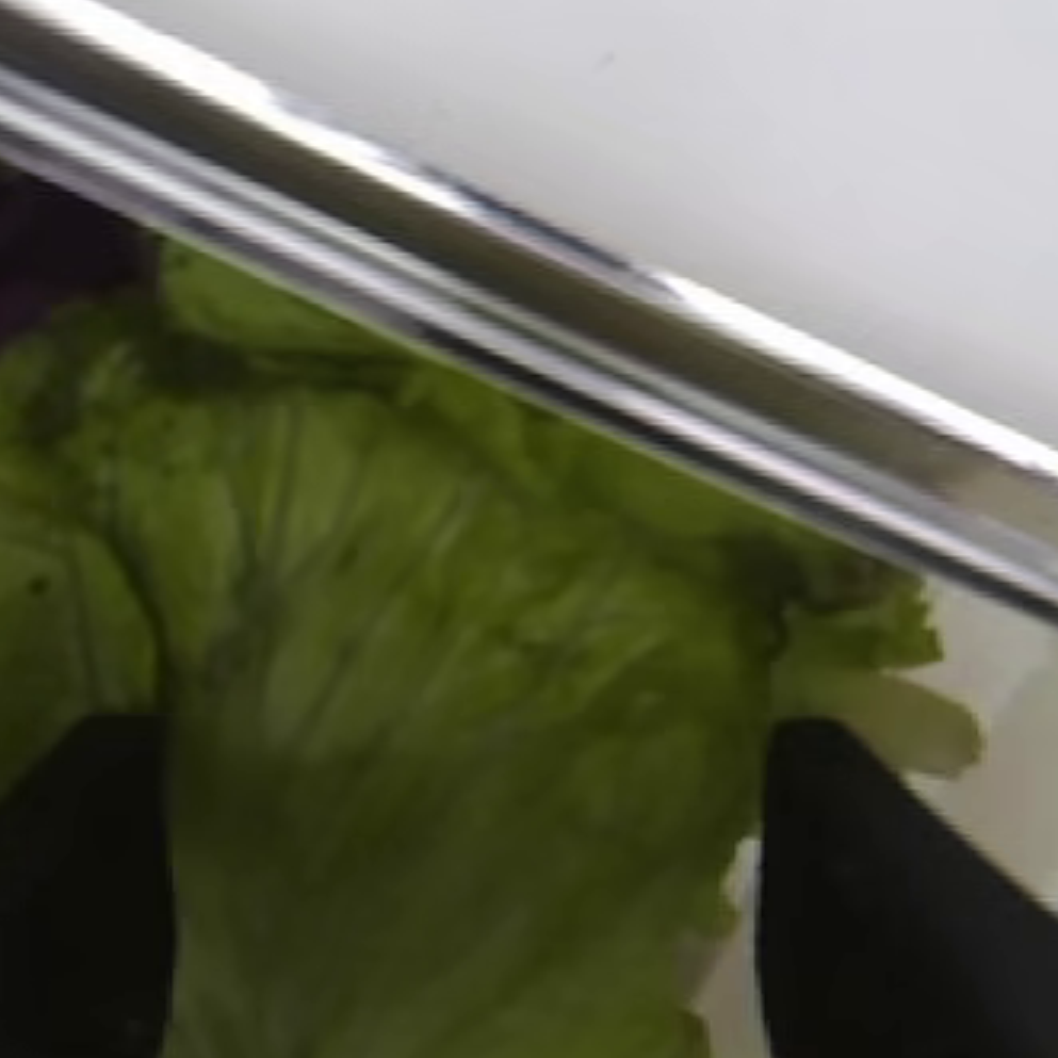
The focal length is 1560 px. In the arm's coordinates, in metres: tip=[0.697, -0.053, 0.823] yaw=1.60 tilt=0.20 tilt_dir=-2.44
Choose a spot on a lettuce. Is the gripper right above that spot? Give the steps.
Lettuce: at (394, 746)
Spot straight below the gripper: (482, 778)
Error right in the picture ≈ -0.007 m
Error up in the picture ≈ 0.002 m
Picture right, in the arm's axes = (cos(yaw), sin(yaw)) = (cos(1.60), sin(1.60)) = (-0.029, 1.000)
Picture up, in the arm's axes = (-sin(yaw), cos(yaw)) = (-1.000, -0.029)
Move = error right * picture right + error up * picture up = -0.007 * (-0.029, 1.000) + 0.002 * (-1.000, -0.029) = (-0.002, -0.007) m
New position = tip + move = (0.697, -0.053) + (-0.002, -0.007) = (0.695, -0.060) m
Length of the move = sqrt((-0.002)^2 + (-0.007)^2) = 0.007 m
Lined up (within 0.02 m)? 0.007 < 0.02, so yes
